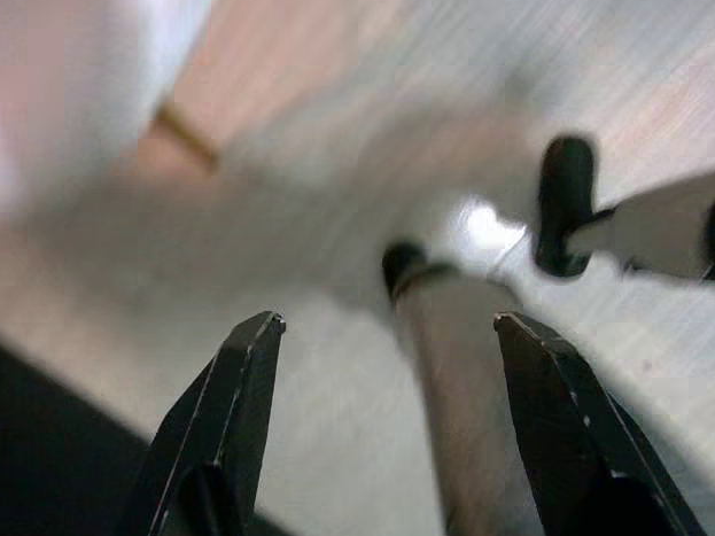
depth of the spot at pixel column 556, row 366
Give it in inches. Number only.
3.3

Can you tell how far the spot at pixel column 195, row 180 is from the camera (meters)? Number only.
0.615

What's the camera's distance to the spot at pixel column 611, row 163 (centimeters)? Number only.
59.0

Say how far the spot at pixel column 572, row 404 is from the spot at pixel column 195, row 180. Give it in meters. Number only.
0.608

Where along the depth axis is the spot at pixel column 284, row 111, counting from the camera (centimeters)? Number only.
58.3

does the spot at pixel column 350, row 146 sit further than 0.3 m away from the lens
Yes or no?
yes

